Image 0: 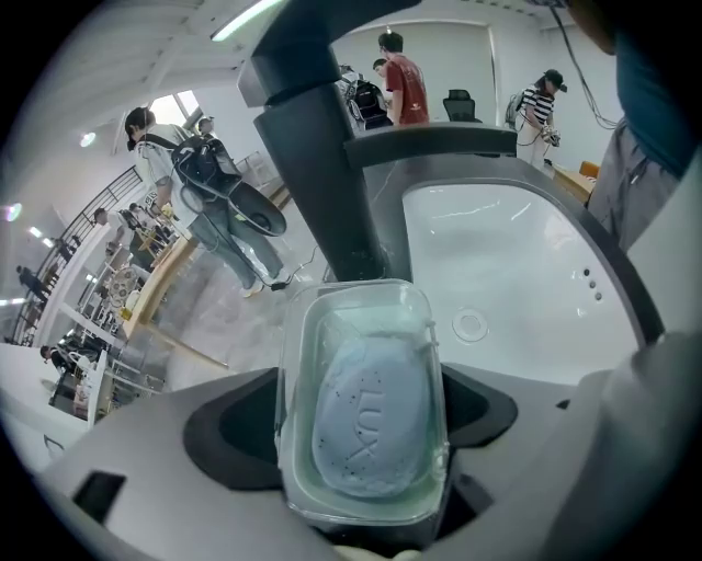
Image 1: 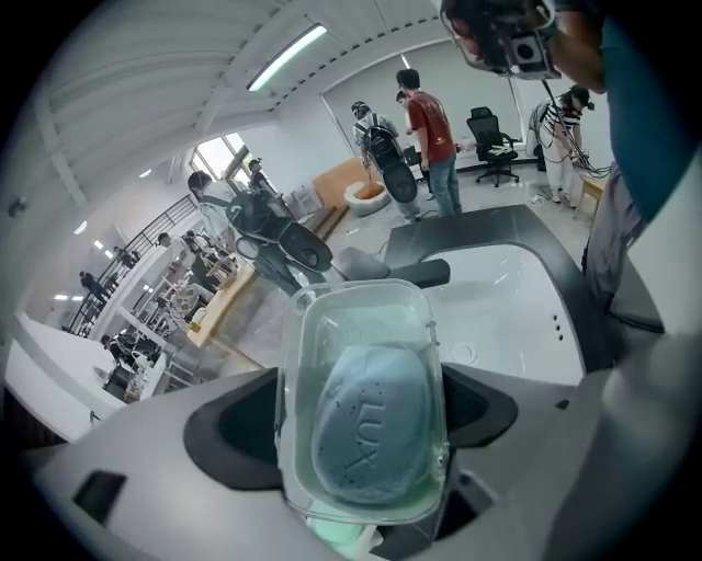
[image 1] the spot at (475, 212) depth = 1.4 feet
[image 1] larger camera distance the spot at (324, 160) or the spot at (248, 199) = The spot at (324, 160)
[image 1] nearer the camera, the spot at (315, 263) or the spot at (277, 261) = The spot at (277, 261)
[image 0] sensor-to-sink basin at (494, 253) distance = 0.9 feet
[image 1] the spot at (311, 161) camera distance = 10.6 feet
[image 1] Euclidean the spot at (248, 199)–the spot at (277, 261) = 1.7 feet
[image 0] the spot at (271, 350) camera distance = 3.6 feet
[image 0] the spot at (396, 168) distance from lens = 1.2 feet
